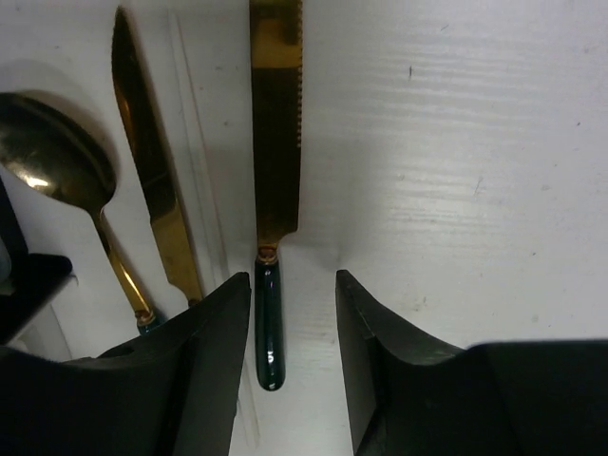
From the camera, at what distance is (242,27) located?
10.9 centimetres

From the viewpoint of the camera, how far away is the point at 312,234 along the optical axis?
146 mm

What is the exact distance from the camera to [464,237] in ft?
0.469

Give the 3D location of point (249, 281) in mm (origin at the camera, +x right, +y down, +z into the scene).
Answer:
(-22, 20, 148)

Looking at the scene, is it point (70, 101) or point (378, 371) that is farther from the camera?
point (70, 101)

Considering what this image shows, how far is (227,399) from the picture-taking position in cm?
10.5

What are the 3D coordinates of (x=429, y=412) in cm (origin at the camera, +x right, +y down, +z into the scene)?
(1.5, 2.2, 4.5)

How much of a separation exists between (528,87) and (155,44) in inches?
4.48

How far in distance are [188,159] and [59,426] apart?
103 mm

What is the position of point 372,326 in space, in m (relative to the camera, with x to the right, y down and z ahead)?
(0.016, 0.022, 0.088)

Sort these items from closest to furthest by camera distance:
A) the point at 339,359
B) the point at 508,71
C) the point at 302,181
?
the point at 508,71 < the point at 302,181 < the point at 339,359

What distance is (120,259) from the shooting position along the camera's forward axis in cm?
15.7

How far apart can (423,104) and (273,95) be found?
0.047 metres

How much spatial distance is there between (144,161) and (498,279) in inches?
5.69

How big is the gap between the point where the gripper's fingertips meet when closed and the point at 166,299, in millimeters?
63

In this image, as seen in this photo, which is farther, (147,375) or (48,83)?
(48,83)

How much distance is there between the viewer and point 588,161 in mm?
124

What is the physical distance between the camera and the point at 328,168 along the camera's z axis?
131 millimetres

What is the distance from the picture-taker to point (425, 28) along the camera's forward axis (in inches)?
4.17

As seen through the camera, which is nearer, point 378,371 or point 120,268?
point 378,371

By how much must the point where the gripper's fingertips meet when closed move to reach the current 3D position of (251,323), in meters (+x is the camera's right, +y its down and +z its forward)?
(-0.020, 0.024, 0.025)

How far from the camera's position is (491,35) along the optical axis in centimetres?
10.6

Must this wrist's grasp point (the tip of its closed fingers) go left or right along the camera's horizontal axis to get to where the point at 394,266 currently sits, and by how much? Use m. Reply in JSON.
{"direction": "right", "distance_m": 0.041}

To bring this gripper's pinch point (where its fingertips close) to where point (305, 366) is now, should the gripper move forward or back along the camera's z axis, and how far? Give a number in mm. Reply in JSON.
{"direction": "forward", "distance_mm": 41}

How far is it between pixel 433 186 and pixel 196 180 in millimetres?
85

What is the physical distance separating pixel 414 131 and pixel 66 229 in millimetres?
141

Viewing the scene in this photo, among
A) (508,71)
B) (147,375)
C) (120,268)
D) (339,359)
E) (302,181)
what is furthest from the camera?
(339,359)
